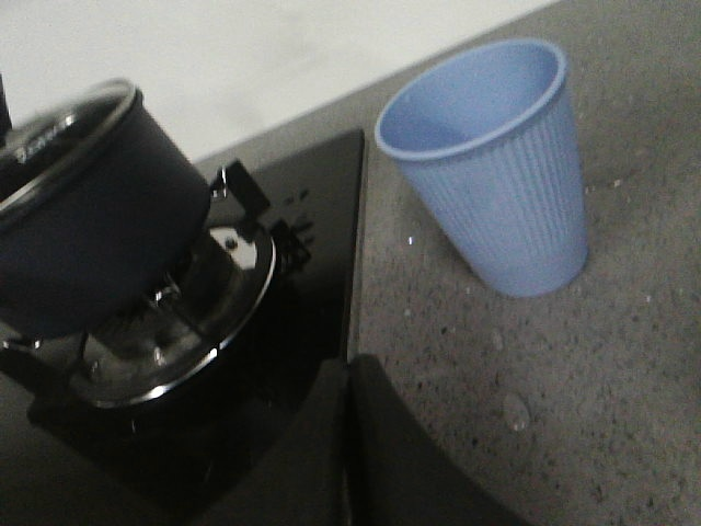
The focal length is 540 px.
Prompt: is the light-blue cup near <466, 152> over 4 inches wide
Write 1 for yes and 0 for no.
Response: 0

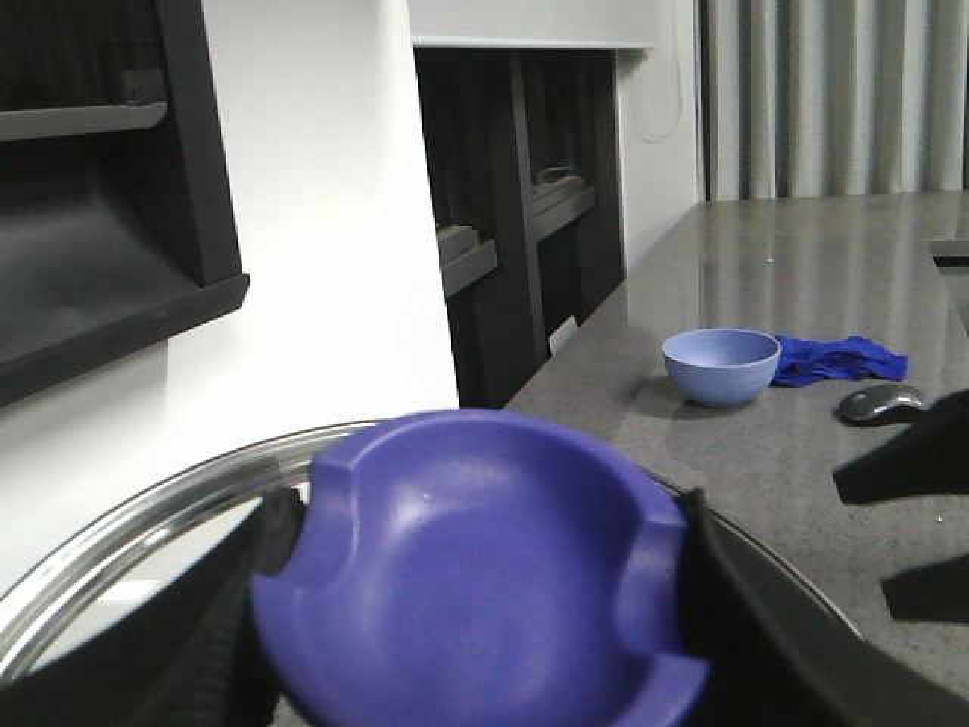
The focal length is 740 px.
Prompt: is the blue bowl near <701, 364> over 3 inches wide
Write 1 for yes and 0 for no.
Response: 1

